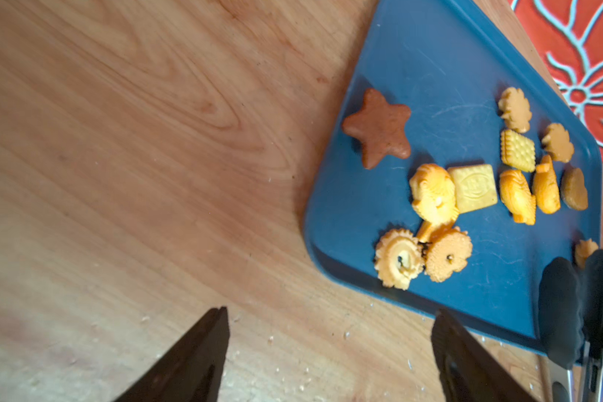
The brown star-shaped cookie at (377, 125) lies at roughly 16.9 centimeters from the camera.
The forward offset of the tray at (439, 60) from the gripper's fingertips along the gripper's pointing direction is 18.8 centimeters.
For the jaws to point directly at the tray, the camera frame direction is up.
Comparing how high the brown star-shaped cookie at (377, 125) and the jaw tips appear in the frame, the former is higher.
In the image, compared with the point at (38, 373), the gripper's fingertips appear higher.
